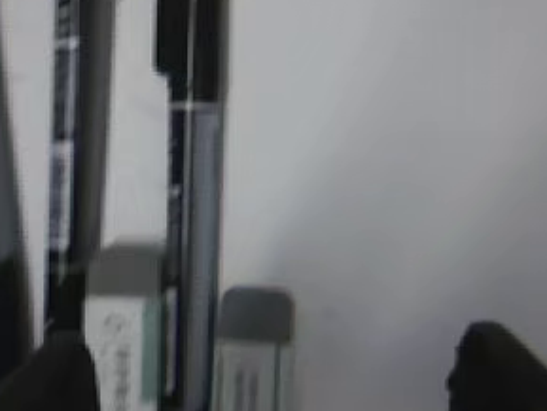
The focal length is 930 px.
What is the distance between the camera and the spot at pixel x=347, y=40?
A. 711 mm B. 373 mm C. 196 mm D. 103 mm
C.
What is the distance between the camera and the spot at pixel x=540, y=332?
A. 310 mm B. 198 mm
B.
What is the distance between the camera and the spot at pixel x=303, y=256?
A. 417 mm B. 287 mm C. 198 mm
C.
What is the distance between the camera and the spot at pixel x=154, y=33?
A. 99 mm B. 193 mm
B.
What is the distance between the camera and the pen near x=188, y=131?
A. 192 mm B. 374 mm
A.
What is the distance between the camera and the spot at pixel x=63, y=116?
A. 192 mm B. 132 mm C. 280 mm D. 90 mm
A.
